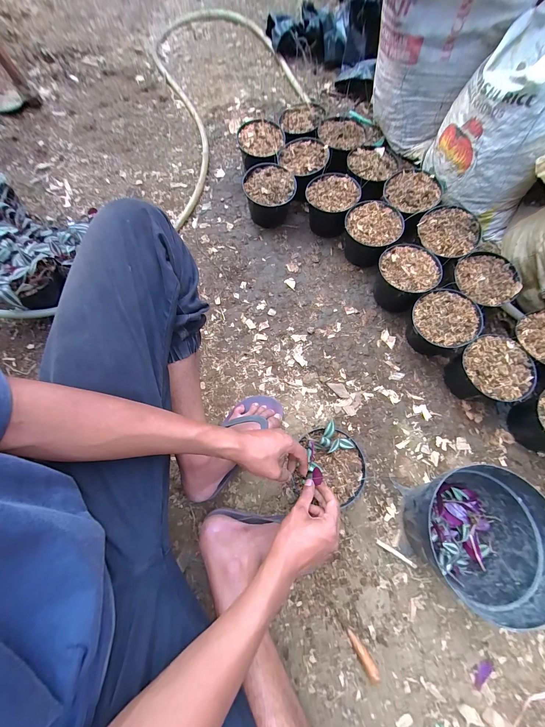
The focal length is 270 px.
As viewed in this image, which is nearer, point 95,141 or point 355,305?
point 355,305

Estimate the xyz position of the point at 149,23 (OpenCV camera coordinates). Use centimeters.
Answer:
(-58.8, -161.9, 130.3)

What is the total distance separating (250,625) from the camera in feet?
1.030

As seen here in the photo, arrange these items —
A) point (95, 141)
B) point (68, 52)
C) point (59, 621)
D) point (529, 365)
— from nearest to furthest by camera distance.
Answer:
point (59, 621)
point (529, 365)
point (95, 141)
point (68, 52)

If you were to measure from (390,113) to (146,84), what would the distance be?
0.944 metres

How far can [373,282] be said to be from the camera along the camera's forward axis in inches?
30.06

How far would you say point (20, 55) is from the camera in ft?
3.615

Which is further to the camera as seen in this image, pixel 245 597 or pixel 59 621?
pixel 245 597

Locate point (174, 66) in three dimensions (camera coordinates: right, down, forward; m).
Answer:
(-0.415, -1.250, 1.153)

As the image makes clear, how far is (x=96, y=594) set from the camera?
0.249m

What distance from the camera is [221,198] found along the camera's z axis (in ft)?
2.984

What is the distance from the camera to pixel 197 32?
1.229 m

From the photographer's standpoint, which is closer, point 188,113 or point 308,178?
point 308,178

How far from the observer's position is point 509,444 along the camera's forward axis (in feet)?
2.057

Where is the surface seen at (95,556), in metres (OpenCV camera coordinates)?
(-0.165, 0.181, 0.256)

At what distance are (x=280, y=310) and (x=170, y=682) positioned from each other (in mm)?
689

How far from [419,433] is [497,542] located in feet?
0.751

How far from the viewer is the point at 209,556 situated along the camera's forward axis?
467mm

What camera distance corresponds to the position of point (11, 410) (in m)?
0.263

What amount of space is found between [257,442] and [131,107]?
138.4cm

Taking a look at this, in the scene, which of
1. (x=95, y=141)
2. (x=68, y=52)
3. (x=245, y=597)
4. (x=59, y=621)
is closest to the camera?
(x=59, y=621)

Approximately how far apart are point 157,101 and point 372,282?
112.8 centimetres

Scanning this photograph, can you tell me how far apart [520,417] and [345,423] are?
1.258 feet
